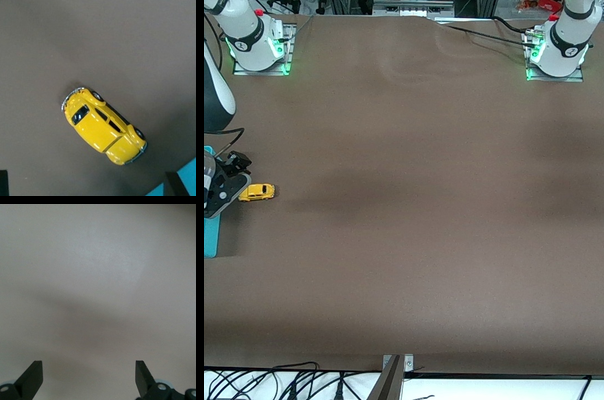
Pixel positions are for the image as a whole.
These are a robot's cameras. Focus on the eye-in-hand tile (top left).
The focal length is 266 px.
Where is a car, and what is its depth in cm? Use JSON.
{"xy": [104, 135], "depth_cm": 30.7}
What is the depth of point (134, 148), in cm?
31.7
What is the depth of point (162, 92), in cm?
32.0
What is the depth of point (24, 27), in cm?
31.8
